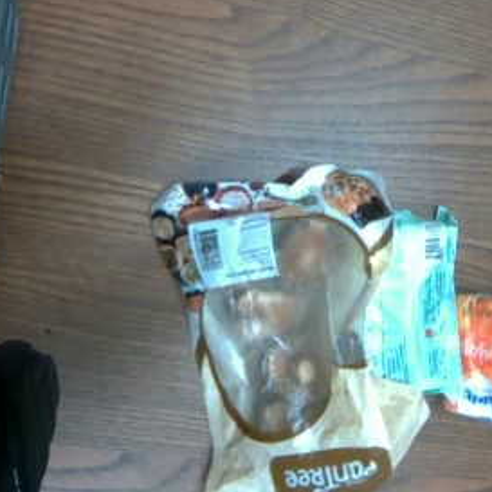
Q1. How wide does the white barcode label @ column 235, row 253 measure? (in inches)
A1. 1.9

